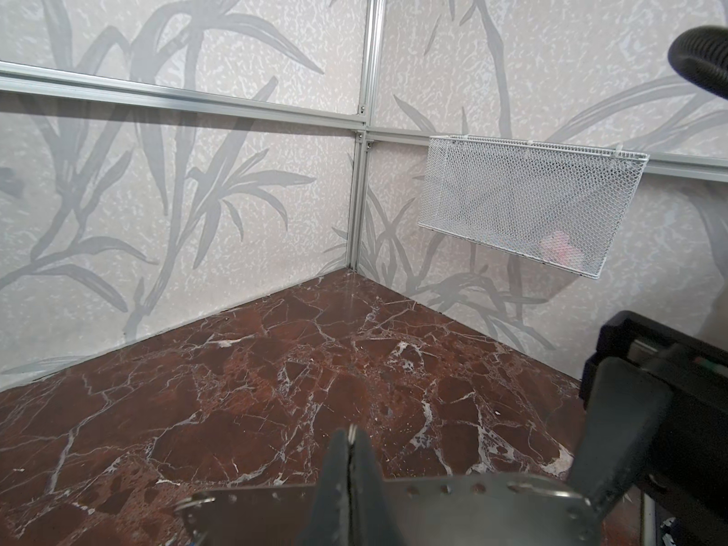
Operator: In this picture, how far from the camera is point (139, 187)?
Robot: 50.9 centimetres
Operator: Where along the depth axis is point (146, 166), counting from the camera?
Robot: 50.7 centimetres
Operator: distance from point (376, 259) to point (703, 104)?
Robot: 69.2 centimetres
Operator: Point (188, 487) or point (703, 104), which one's closer?
Robot: Point (188, 487)
